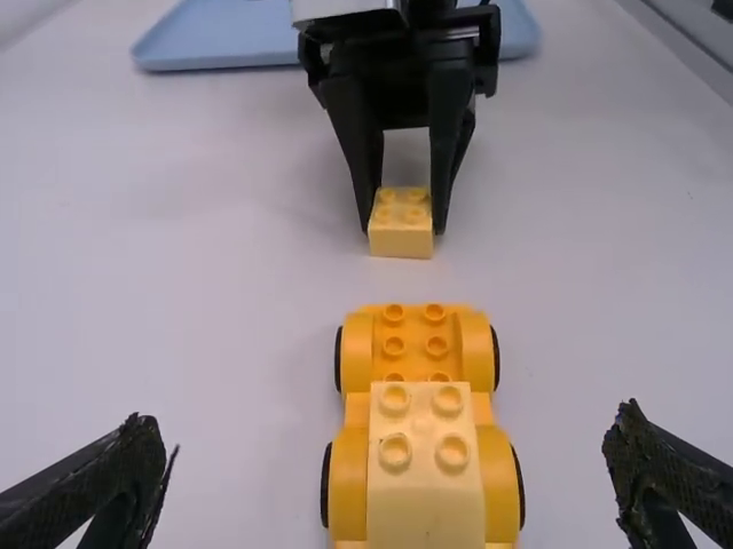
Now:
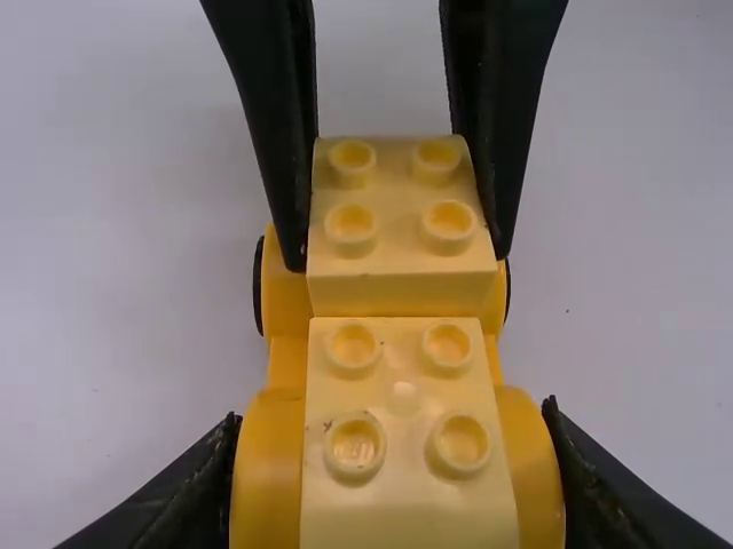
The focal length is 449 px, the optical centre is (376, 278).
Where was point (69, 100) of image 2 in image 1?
[186, 209]
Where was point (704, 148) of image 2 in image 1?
[652, 250]
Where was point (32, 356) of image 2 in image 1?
[168, 388]
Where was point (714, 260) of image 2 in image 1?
[644, 339]
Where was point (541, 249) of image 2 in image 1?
[513, 328]
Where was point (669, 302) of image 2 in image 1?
[604, 370]
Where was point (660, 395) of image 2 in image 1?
[586, 436]
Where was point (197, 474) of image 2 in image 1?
on the gripper
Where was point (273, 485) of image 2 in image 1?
moved
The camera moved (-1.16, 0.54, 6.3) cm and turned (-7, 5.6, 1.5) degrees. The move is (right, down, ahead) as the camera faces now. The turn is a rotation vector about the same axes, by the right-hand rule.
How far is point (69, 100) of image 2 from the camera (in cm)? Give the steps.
Same point in image 1: (186, 209)
Lens distortion: small
Without the rotation = (186, 209) rotated by (7, -5.6, -1.5) degrees = (123, 153)
Disparity in x = 123 - 69 = 54 px
Pixels from centre = 123 - 376 = -253 px
Depth = (focal length * move right - pixels from centre * move ahead) / disparity = (449 * (-1.16) - (-253) * 6.3) / 54 = (-520.84 - (-1593.9)) / 54 = 1073.06 / 54 = 19.9 cm
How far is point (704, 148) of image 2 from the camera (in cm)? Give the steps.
Same point in image 1: (652, 250)
Lens distortion: small
Without the rotation = (652, 250) rotated by (7, -5.6, -1.5) degrees = (597, 191)
Disparity in x = 597 - 704 = -107 px
Pixels from centre = 597 - 376 = 221 px
Depth = (focal length * move right - pixels from centre * move ahead) / disparity = (449 * (-1.16) - 221 * 6.3) / (-107) = (-520.84 - 1392.3) / (-107) = -1913.14 / (-107) = 17.9 cm
